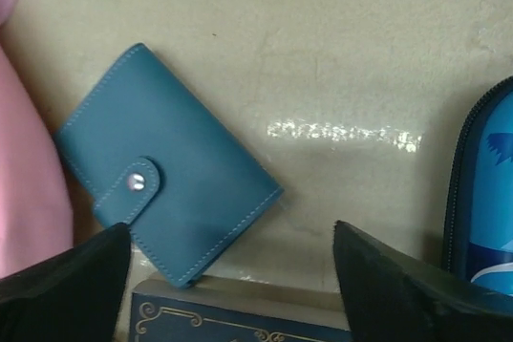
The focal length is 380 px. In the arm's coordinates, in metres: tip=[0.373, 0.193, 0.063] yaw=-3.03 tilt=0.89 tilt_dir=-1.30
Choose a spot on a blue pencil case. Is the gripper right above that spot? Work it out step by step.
Blue pencil case: pixel (499, 199)
Spot straight below the gripper: (243, 223)
Gap right in the picture ≈ 0.100 m
Gap up in the picture ≈ 0.013 m
Picture right, in the arm's axes = (cos(yaw), sin(yaw)) = (cos(-3.03), sin(-3.03)) = (-0.994, -0.111)
Picture up, in the arm's axes = (-sin(yaw), cos(yaw)) = (0.111, -0.994)
Move = gap right × picture right + gap up × picture up = 0.100 × (-0.994, -0.111) + 0.013 × (0.111, -0.994) = (-0.098, -0.024) m
New position = tip + move = (0.373, 0.193) + (-0.098, -0.024) = (0.275, 0.169) m
Distance to move = √((-0.098)² + (-0.024)²) = 0.101 m
Lined up (within 0.02 m)? 0.101 ≥ 0.02, so no
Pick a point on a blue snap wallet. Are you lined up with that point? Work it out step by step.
Blue snap wallet: pixel (170, 190)
Spot straight below the gripper: (243, 223)
Gap right in the picture ≈ -0.037 m
Gap up in the picture ≈ 0.015 m
Picture right, in the arm's axes = (cos(yaw), sin(yaw)) = (cos(-3.03), sin(-3.03)) = (-0.994, -0.111)
Picture up, in the arm's axes = (-sin(yaw), cos(yaw)) = (0.111, -0.994)
Move = gap right × picture right + gap up × picture up = -0.037 × (-0.994, -0.111) + 0.015 × (0.111, -0.994) = (0.038, -0.011) m
New position = tip + move = (0.373, 0.193) + (0.038, -0.011) = (0.411, 0.182) m
Distance to move = √(0.038² + (-0.011)²) = 0.040 m
Lined up (within 0.02 m)? 0.040 ≥ 0.02, so no
